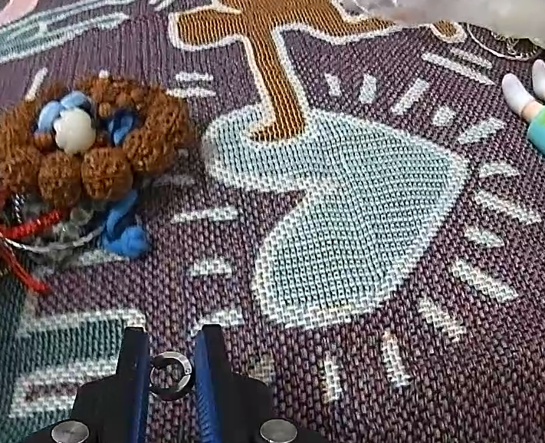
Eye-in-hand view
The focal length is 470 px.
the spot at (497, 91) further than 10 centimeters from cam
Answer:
yes
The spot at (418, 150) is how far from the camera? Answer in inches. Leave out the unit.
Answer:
7.8
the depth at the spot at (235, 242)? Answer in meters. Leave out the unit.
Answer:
0.175
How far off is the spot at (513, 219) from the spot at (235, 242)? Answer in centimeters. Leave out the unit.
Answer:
11.4
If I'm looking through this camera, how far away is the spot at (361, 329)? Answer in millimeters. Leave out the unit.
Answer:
152
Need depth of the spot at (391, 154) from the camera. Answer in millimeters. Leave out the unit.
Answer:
197
